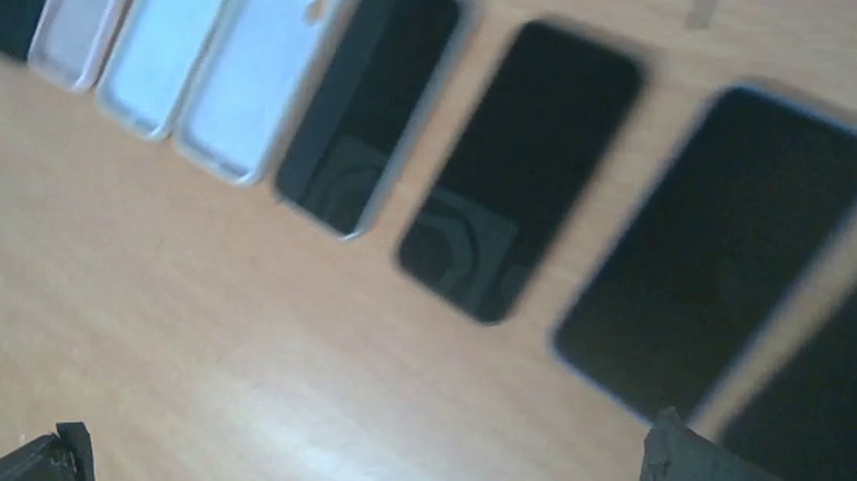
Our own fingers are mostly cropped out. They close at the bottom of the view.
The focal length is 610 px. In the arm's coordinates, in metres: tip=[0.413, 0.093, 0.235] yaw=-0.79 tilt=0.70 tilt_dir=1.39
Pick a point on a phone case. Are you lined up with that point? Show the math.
Phone case: pixel (287, 0)
Where the gripper would land, going straight down: (561, 366)
Offset right in the image ≈ -0.156 m
Offset up in the image ≈ 0.219 m
Image right, in the arm's axes = (cos(yaw), sin(yaw)) = (cos(-0.79), sin(-0.79)) = (0.704, -0.710)
Image up, in the arm's axes = (-sin(yaw), cos(yaw)) = (0.710, 0.704)
Move = offset right × image right + offset up × image up = -0.156 × (0.704, -0.710) + 0.219 × (0.710, 0.704) = (0.046, 0.265) m
New position = tip + move = (0.413, 0.093) + (0.046, 0.265) = (0.459, 0.358) m
Distance to move = √(0.046² + 0.265²) = 0.269 m
Lined up (within 0.02 m)? 0.269 ≥ 0.02, so no
